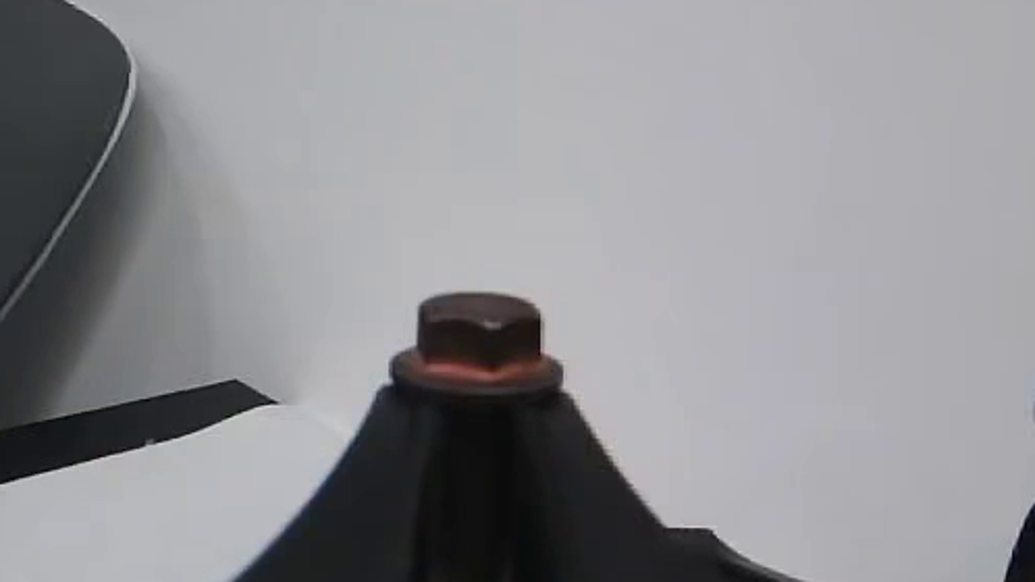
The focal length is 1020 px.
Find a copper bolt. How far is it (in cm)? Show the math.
Pixel: (474, 348)
Edges: (475, 294), (475, 395)
Size in the image = 395 - 294 = 101 px
Real size: about 1.2 cm
Distance = focal length * real size / size in the image = 1020 * 1.2 / 101 = 12.1 cm
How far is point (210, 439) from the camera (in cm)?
71.6
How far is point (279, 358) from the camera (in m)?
0.830
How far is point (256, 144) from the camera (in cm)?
83.4
